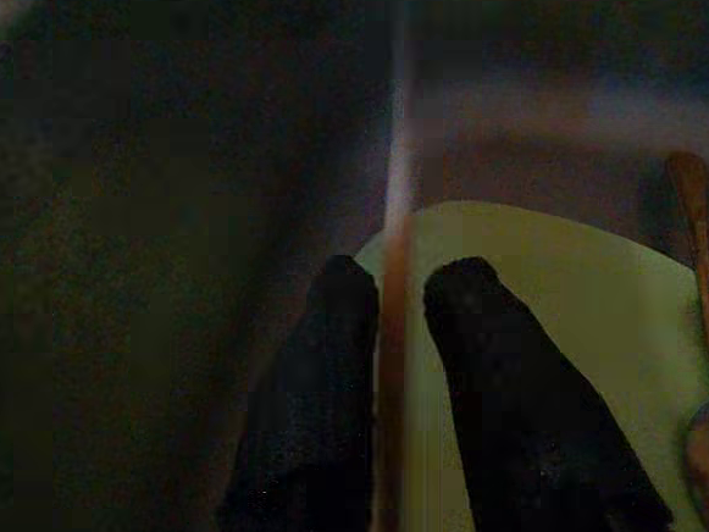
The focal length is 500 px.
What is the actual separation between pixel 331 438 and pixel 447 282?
1.56 inches

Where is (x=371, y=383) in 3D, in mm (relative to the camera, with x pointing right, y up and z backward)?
(2, -17, -71)

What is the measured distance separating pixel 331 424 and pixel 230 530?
0.016 m

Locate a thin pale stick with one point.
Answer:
(397, 194)

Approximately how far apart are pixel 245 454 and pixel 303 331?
0.020 metres

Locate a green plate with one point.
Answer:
(559, 317)

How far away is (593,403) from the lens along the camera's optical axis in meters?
0.064

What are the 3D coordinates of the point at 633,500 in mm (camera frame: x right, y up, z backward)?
(31, -26, -55)

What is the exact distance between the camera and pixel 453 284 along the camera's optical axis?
0.088 metres

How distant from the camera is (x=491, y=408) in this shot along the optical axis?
6.6 cm

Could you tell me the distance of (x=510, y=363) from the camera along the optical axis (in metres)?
0.069

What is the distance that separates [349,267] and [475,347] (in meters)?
0.031

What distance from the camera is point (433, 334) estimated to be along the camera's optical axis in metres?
0.086

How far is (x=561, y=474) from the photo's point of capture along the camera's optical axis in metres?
0.057

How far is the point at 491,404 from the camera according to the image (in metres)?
0.066

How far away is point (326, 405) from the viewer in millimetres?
64
